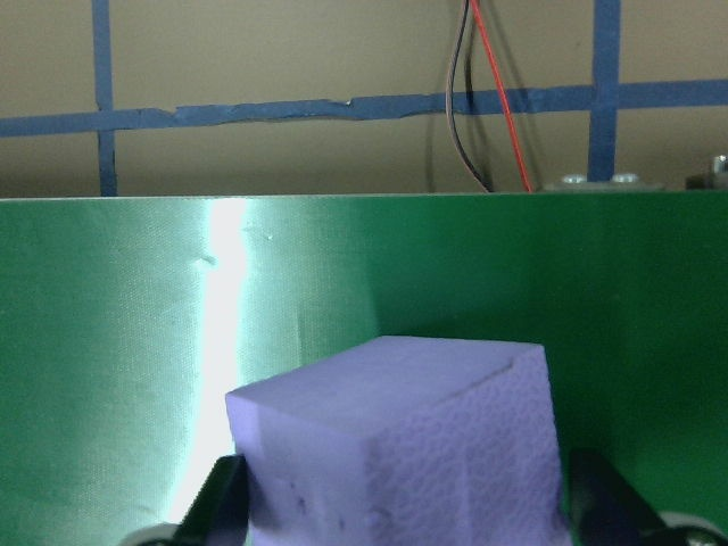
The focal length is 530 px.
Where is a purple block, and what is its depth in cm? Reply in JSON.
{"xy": [398, 440], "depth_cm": 10.7}
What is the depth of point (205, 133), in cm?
25.6
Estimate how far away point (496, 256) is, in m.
0.164
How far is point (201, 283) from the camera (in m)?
0.191
